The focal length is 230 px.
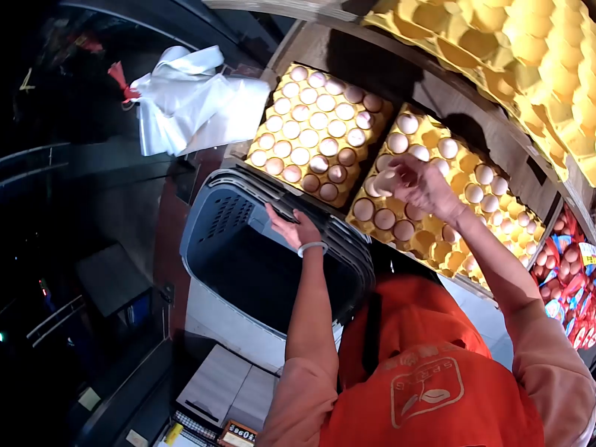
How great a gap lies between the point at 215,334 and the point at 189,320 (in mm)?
317

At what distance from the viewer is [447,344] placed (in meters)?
0.221

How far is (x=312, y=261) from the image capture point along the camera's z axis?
18.12 inches

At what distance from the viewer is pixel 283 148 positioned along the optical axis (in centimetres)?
55.7

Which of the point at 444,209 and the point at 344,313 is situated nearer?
the point at 444,209

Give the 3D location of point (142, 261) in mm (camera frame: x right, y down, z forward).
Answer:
(-1558, 361, 1859)

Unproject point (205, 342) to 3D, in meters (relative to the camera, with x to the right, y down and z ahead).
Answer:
(-1.031, 1.254, 2.075)

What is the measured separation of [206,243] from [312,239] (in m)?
0.412

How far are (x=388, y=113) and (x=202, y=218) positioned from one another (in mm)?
557

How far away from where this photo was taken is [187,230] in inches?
23.59

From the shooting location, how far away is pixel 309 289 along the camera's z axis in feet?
1.306

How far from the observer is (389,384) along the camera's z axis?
204 mm

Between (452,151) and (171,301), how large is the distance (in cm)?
233.9

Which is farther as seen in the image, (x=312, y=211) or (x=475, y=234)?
(x=312, y=211)

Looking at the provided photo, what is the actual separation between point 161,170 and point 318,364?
1702 millimetres

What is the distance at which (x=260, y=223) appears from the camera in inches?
38.20

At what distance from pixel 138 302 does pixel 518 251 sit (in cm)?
284.3

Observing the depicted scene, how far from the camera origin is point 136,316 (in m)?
1.902

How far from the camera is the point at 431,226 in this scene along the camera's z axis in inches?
16.70

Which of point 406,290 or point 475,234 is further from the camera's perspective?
point 406,290

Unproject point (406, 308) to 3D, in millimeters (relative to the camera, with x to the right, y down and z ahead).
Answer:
(236, 191, 442)
